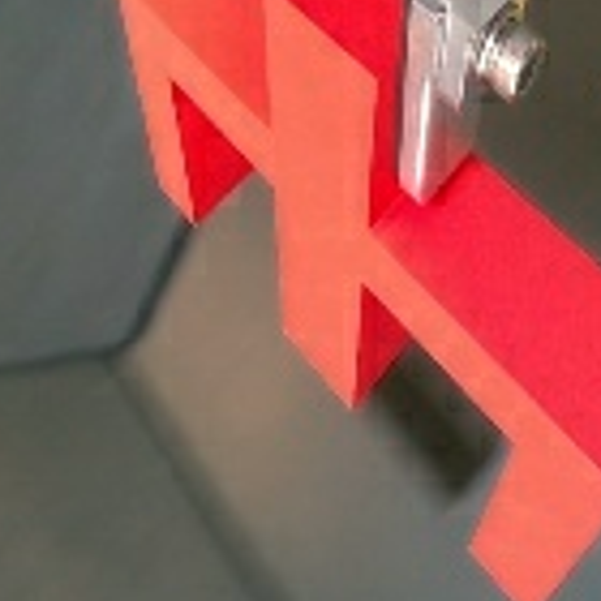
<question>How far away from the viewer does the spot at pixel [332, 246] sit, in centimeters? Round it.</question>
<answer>Roughly 15 centimeters.</answer>
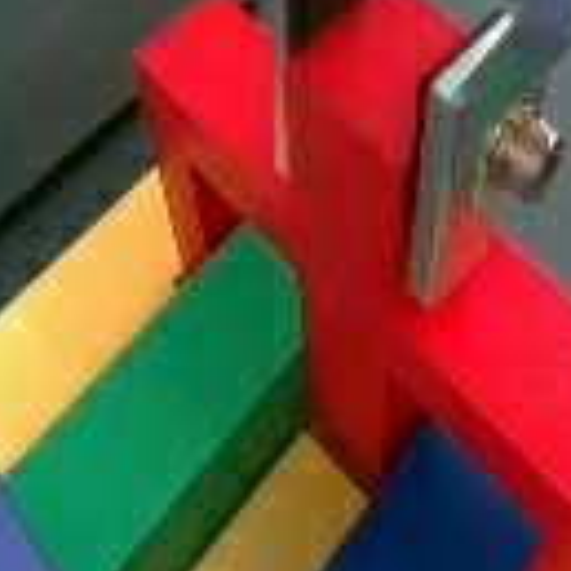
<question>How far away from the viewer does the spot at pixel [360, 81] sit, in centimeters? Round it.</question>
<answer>Roughly 13 centimeters.</answer>
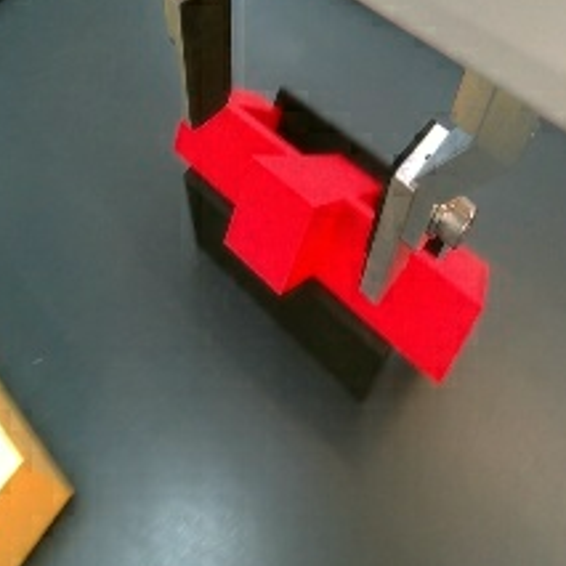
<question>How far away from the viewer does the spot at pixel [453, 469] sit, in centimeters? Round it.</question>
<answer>Roughly 21 centimeters.</answer>
